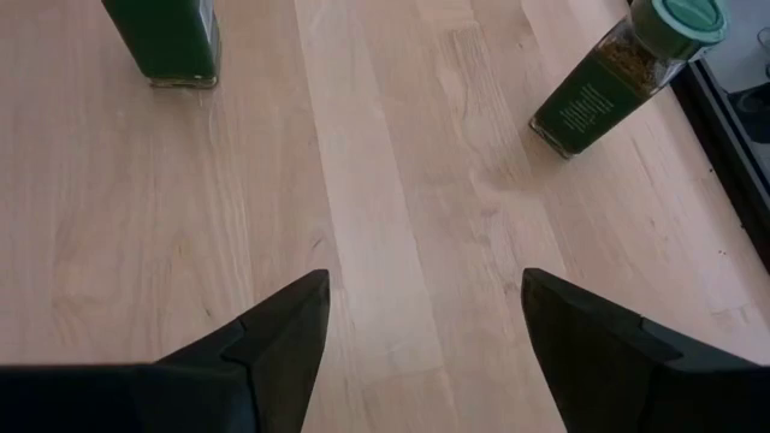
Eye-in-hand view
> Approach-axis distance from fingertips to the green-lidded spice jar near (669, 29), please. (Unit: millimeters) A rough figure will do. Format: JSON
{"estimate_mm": 106}
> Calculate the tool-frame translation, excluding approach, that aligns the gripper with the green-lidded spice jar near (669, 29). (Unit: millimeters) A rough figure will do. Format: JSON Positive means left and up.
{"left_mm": -122, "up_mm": 75}
